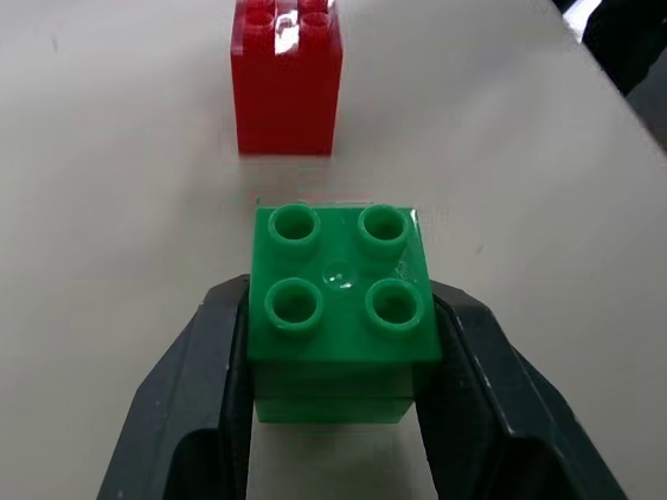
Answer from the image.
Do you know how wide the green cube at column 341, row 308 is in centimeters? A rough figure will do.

3cm.

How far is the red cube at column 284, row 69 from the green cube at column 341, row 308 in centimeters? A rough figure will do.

9cm.

